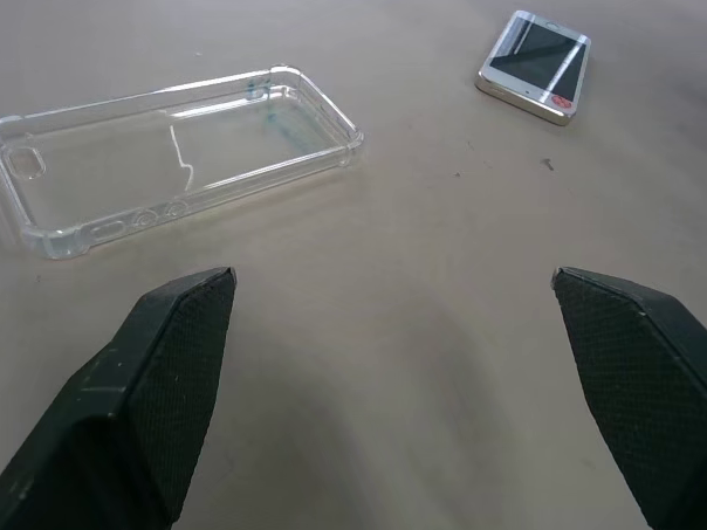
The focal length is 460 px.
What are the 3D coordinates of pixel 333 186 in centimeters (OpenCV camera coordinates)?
(-0.7, -2.8, 16.5)

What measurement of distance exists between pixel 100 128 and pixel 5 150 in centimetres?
2.8

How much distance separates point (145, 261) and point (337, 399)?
0.067 m

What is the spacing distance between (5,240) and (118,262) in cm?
3.1

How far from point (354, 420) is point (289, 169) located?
8.8 cm

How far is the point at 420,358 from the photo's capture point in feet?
0.423

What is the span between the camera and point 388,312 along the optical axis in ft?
0.446

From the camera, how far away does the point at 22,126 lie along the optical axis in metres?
0.145

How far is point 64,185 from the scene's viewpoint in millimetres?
139

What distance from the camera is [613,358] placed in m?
0.078

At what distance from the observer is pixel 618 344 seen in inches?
3.02

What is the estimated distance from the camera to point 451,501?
0.108 meters

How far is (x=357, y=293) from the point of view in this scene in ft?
0.453

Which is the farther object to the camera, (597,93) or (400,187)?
(597,93)

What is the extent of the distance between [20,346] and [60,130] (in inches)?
3.07

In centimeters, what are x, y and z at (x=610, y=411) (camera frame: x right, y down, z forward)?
(4.4, 2.5, 7.9)

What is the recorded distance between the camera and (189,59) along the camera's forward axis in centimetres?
19.0

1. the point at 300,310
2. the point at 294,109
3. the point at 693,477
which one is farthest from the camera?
the point at 294,109

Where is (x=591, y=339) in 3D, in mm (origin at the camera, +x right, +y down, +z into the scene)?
(45, 14, 86)

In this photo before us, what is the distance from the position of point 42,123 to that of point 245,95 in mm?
71

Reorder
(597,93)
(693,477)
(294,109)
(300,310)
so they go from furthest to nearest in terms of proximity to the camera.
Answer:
(597,93), (294,109), (300,310), (693,477)

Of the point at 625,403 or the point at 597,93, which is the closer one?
the point at 625,403

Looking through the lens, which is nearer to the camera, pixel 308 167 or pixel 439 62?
pixel 308 167
